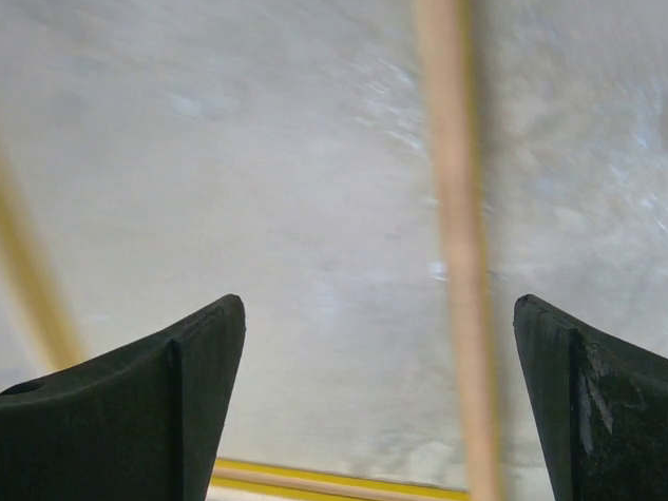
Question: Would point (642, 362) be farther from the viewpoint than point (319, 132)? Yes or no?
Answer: no

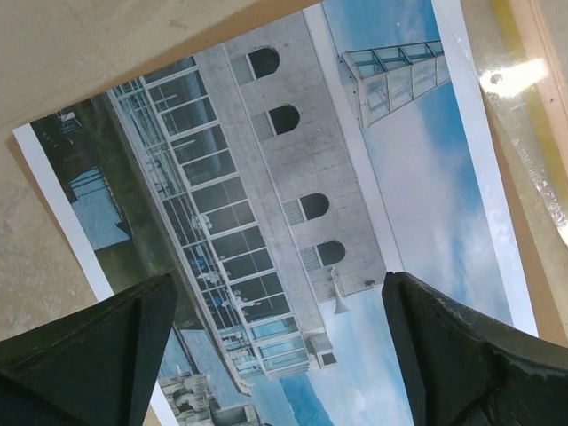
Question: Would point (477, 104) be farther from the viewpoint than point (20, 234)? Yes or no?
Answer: no

